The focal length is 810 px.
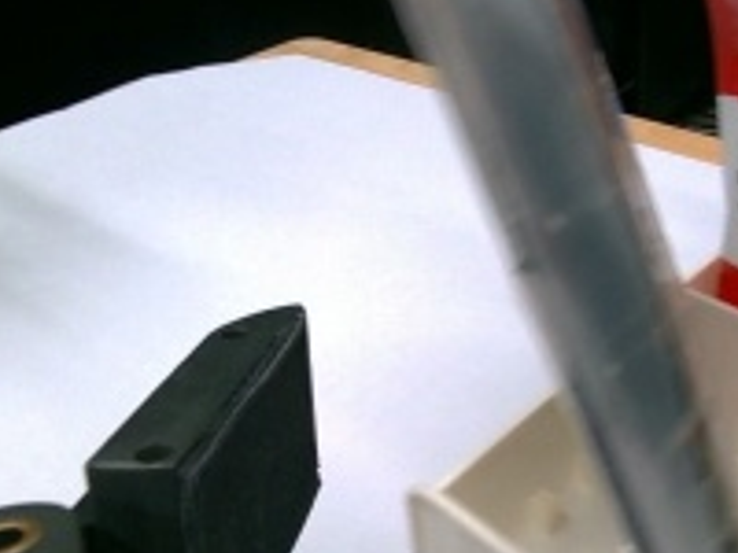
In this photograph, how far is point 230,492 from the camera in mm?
75

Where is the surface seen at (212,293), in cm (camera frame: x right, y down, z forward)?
(-7.9, 0.9, 43.9)

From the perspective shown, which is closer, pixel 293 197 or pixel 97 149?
pixel 293 197

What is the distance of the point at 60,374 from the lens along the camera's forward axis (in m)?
0.401

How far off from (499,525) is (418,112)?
406 mm

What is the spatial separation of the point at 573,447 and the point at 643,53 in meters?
1.593

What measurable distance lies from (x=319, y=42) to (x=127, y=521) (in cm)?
79.8

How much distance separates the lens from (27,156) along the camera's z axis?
61.9 cm

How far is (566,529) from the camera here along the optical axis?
26.7cm

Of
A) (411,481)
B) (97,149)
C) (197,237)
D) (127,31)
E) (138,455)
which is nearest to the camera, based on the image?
(138,455)

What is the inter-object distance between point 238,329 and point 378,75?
60.9cm

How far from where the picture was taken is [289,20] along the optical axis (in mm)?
1647

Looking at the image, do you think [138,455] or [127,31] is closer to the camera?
[138,455]

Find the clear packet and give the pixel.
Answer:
(595, 318)

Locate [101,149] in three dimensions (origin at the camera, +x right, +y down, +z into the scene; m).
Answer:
(-0.185, -0.090, 0.612)

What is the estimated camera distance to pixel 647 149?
1.678ft

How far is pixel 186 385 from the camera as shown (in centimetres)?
8.2

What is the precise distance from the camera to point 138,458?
0.070 m
